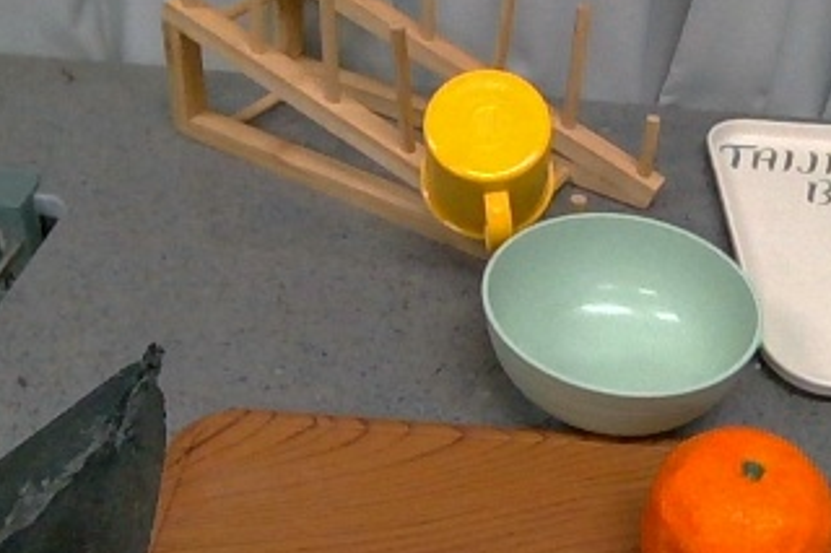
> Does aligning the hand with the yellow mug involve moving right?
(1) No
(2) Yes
(1) No
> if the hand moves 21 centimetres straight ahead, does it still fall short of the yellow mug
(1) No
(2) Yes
(2) Yes
